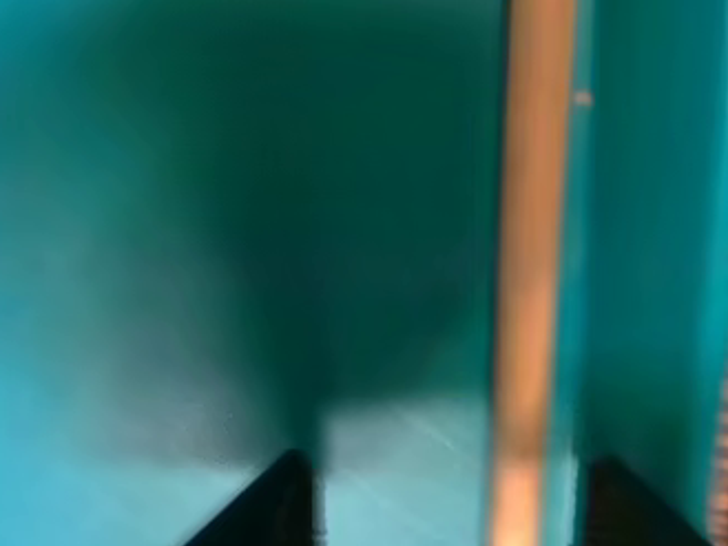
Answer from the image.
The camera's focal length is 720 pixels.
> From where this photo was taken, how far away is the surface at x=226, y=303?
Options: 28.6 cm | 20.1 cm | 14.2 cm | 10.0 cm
10.0 cm
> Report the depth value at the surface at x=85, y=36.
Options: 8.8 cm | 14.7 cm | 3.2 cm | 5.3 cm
8.8 cm
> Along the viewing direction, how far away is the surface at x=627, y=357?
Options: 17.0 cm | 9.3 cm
9.3 cm
